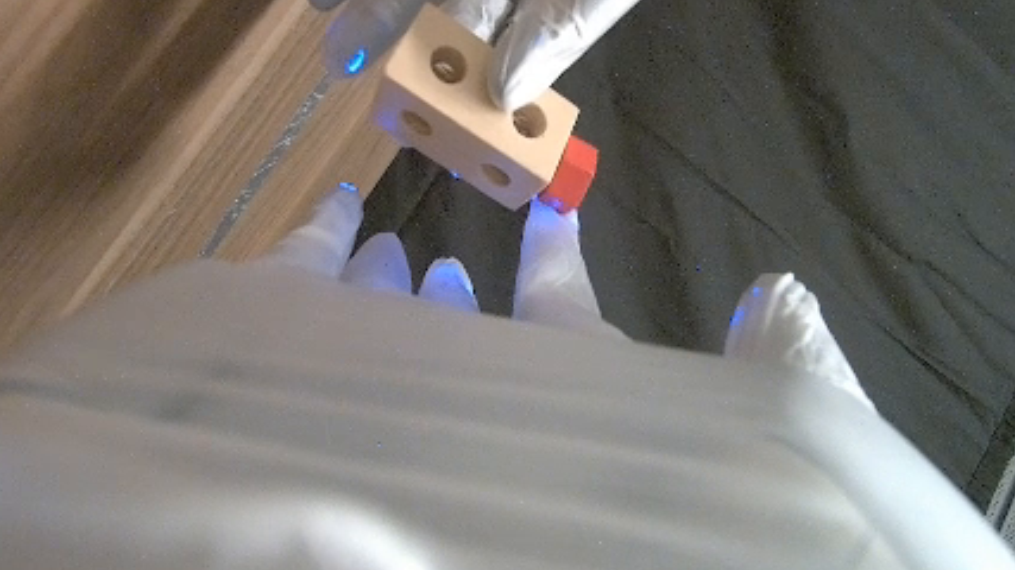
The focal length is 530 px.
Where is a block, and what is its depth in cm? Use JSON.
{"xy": [500, 148], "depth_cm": 18.0}
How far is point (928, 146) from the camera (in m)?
0.69
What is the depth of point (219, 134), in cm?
28.4
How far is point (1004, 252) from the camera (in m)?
0.69
